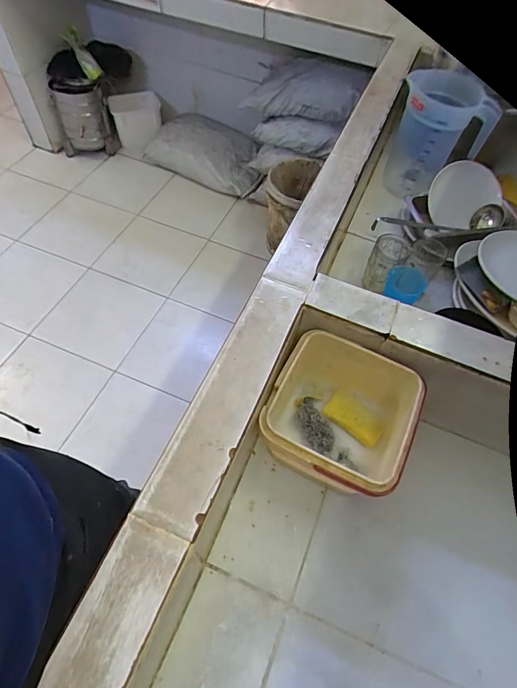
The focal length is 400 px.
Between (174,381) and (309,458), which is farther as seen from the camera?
(174,381)

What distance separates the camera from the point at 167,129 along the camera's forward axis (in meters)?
2.397

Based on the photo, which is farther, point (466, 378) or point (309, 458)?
point (466, 378)

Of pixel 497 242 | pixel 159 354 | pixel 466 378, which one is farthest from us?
pixel 159 354

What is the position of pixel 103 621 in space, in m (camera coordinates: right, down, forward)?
(-0.157, 0.280, 0.404)

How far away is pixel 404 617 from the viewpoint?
0.595m

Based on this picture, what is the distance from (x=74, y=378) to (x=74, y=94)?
5.890ft

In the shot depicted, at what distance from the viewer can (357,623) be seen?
0.591m

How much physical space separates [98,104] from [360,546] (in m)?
2.654

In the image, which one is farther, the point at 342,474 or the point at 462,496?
the point at 462,496

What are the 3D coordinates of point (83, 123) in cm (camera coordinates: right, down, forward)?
(-103.5, -130.2, 234.5)

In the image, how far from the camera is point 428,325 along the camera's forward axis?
2.090ft

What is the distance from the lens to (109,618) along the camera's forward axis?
40.6 centimetres

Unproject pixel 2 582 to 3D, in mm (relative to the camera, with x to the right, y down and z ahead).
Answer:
(-179, 167, 280)

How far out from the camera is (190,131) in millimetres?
2342

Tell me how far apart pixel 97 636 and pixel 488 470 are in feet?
2.184

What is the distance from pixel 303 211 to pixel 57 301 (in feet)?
5.038

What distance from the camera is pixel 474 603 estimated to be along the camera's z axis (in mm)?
607

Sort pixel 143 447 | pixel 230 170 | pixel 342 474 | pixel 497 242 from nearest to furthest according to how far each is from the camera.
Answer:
pixel 342 474 < pixel 497 242 < pixel 143 447 < pixel 230 170

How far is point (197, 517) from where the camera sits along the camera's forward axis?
458mm

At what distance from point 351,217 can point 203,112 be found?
6.326 ft

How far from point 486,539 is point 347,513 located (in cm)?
23.3

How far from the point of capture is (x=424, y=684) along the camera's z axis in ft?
1.819
